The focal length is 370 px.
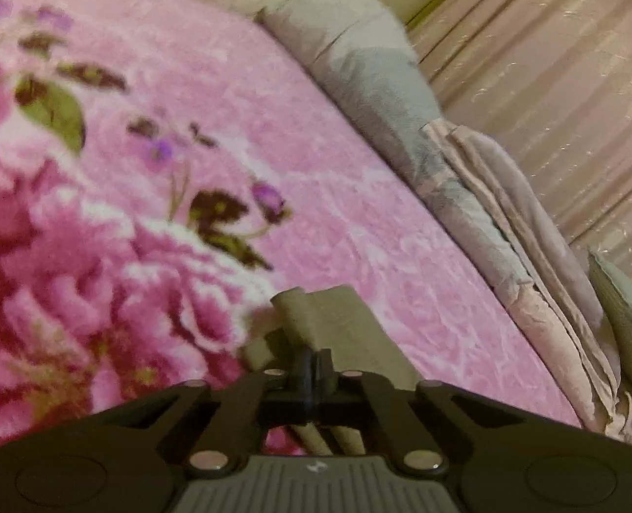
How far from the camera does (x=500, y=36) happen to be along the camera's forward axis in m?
1.438

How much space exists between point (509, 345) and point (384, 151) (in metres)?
0.413

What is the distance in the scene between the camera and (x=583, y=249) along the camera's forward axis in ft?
4.922

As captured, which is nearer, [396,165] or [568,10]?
[396,165]

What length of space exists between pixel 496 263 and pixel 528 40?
152.8cm

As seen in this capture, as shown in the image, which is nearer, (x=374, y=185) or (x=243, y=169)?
(x=243, y=169)

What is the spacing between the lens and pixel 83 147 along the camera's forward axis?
17.0cm

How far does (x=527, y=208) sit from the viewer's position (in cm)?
63.2

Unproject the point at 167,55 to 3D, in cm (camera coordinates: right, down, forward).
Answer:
(-15.7, -21.5, 32.5)

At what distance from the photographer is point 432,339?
0.327 metres

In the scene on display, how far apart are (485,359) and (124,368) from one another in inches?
15.98

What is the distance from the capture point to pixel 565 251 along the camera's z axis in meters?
0.638

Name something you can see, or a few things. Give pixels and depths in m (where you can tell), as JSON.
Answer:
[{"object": "olive garment", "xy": [349, 331]}, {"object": "pink floral blanket", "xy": [274, 126], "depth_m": 0.396}]

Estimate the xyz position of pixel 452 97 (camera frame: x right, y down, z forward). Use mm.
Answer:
(686, -805, 1639)

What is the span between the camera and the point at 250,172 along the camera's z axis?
286mm

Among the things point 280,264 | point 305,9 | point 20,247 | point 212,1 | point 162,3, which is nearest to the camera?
point 20,247

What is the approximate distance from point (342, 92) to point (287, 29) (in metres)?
0.225

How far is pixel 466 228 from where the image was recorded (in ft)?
2.075
